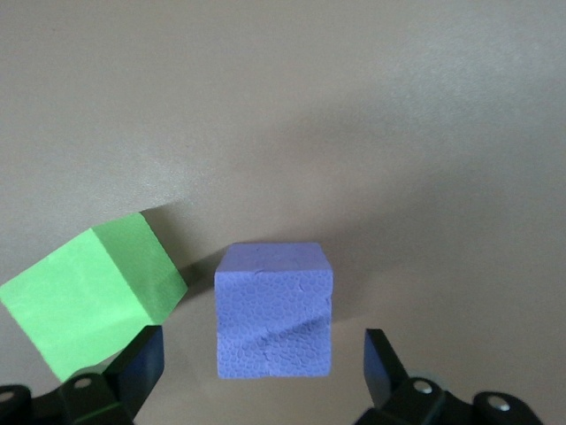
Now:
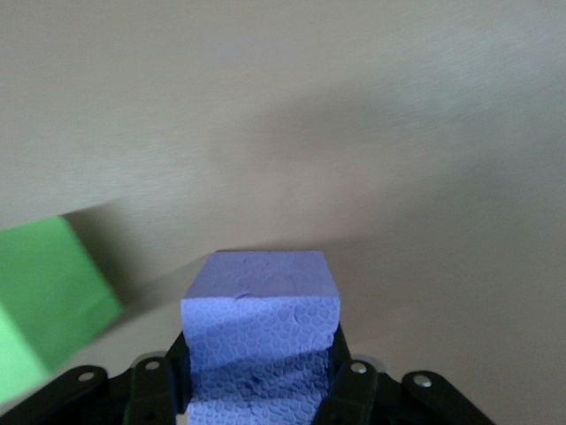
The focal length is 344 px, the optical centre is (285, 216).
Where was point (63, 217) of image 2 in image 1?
[141, 213]
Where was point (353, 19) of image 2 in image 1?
[364, 49]
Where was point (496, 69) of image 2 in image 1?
[477, 84]
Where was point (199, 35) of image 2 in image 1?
[246, 67]
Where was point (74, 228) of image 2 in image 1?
[148, 222]
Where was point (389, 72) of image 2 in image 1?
[394, 89]
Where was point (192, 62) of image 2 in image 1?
[241, 87]
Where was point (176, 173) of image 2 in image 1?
[229, 175]
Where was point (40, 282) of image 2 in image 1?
[138, 260]
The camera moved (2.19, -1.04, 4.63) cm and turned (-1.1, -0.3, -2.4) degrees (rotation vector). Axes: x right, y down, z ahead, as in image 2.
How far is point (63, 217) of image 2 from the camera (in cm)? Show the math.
Same point in image 1: (141, 213)
Lens distortion: small
With the camera's turn undone = (141, 213) rotated by (1.1, 0.3, 2.4) degrees = (143, 200)
Shift in x = 143 − 63 = 80 px
Pixels from centre = 143 − 285 = -142 px
Depth = (focal length × move right − pixels from centre × move ahead) ÷ shift = (344 × 2.19 − (-142) × 4.63) ÷ 80 = (753.36 − (-657.46)) ÷ 80 = 1410.82 ÷ 80 = 17.6 cm
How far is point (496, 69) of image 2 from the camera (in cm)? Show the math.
Same point in image 1: (477, 84)
Lens distortion: small
With the camera's turn undone = (477, 84) rotated by (1.1, 0.3, 2.4) degrees = (486, 84)
Shift in y = 84 − 69 = 15 px
Pixels from centre = 84 − 216 = -132 px
Depth = (focal length × move down − pixels from centre × move ahead) ÷ shift = (344 × (-1.04) − (-132) × 4.63) ÷ 15 = (-357.76 − (-611.16)) ÷ 15 = 253.4 ÷ 15 = 16.9 cm
